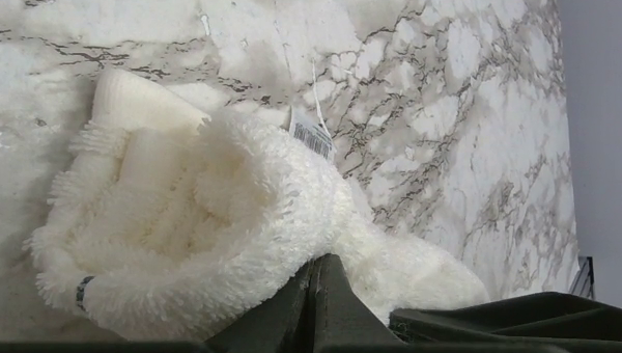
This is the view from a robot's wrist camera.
For this image, is the spot at [379, 82] less than 60 cm away from the camera? (Y/N) Y
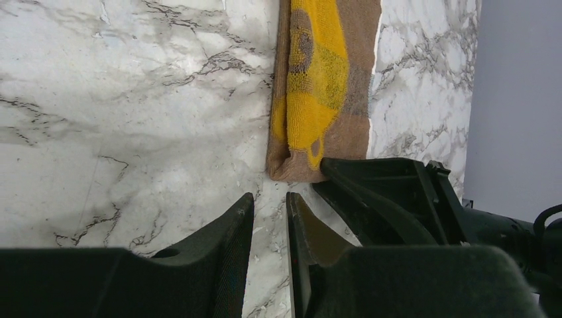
For this image, is the spot at [188, 89] less than 7.4 cm away from the camera? (Y/N) N
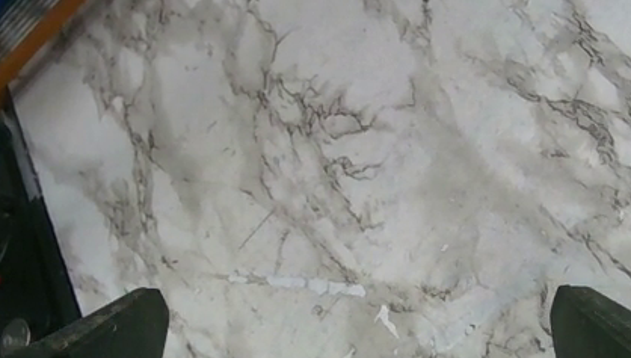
For this image, is the spot at [225, 269] less than 80 cm away from the camera? (Y/N) Y
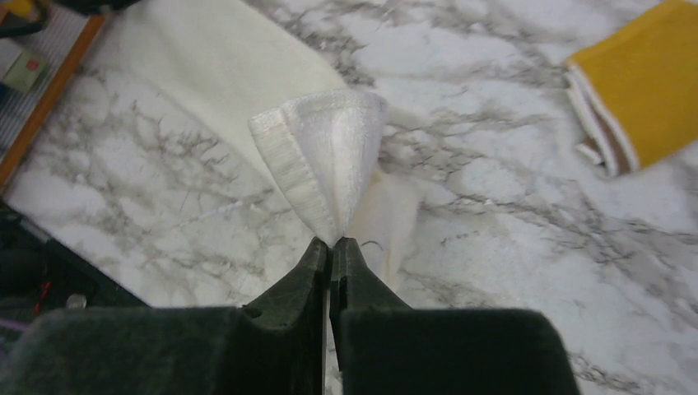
For this image, is the spot at [139, 299] less than 30 cm away from the camera? (Y/N) N
